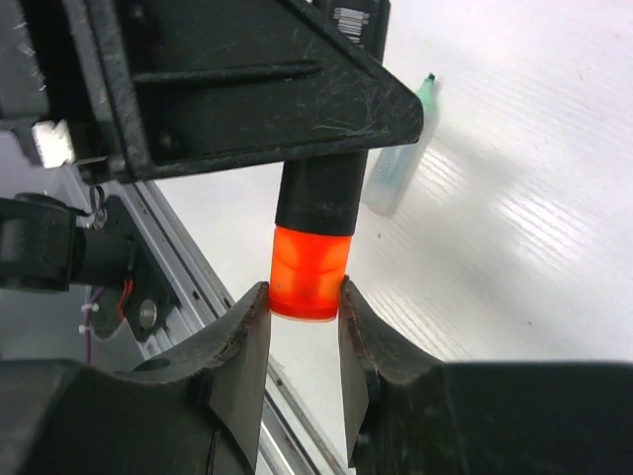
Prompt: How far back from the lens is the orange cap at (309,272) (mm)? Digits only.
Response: 133

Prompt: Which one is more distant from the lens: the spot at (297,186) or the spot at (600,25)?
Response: spot at (600,25)

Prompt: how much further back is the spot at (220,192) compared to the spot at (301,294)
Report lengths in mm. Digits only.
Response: 248

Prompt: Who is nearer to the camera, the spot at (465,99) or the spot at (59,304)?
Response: spot at (465,99)

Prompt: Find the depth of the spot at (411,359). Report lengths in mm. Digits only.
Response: 76

